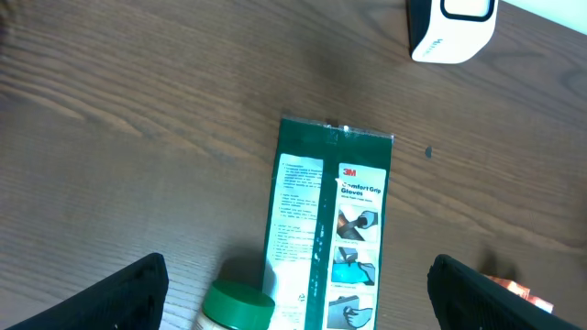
Do the gripper's fingertips sit more than 40 centimetres away from the jar, measured in a straight line? -> No
what side of the gripper is the scanner on, horizontally speaking, in this image? -> Right
Is the straight-line distance from the robot's fingertips to the glove pack at most 53 centimetres? -> Yes
Down or up: in the picture, where is the scanner compared with the glove pack? -> Up
